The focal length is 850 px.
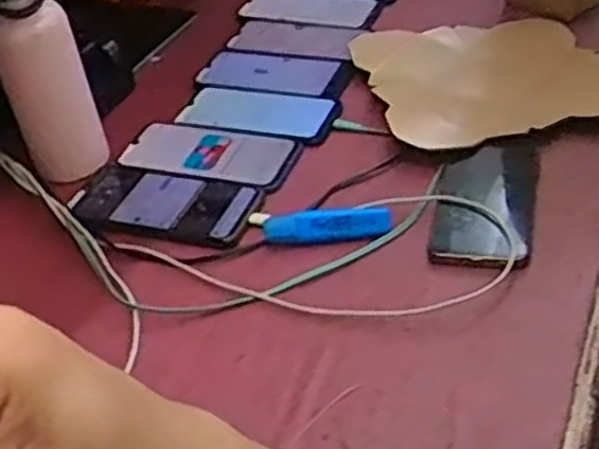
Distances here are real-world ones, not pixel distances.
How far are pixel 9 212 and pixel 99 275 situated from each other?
11.9cm

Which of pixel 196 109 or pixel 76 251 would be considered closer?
pixel 76 251

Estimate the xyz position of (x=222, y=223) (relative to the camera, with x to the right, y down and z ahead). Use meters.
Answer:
(-0.067, 0.000, 0.737)

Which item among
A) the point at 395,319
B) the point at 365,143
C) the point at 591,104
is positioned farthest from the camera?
the point at 591,104

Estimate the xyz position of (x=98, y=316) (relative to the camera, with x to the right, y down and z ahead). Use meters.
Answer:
(-0.161, 0.074, 0.690)

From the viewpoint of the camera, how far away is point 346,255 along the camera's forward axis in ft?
2.23

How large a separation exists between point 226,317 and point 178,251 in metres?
0.09

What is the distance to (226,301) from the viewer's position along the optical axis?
2.184ft

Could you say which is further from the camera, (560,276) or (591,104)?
(591,104)

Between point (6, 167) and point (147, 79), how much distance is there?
21.7cm

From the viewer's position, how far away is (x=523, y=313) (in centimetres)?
61.7

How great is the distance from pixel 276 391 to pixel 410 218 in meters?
0.19

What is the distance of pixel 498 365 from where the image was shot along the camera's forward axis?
23.00 inches

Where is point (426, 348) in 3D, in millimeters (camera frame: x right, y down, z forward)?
(89, 87, 596)

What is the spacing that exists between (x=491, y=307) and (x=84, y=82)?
433 mm

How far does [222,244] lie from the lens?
0.71 metres

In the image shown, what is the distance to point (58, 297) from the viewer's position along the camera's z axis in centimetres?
71.1

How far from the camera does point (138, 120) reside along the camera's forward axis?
35.26 inches

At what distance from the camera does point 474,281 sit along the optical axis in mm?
641

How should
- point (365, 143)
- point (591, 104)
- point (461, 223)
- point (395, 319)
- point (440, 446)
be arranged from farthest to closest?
point (591, 104)
point (365, 143)
point (461, 223)
point (395, 319)
point (440, 446)

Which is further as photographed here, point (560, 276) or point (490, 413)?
point (560, 276)

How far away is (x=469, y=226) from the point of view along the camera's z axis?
693mm

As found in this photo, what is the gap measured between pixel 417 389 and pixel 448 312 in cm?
7.0
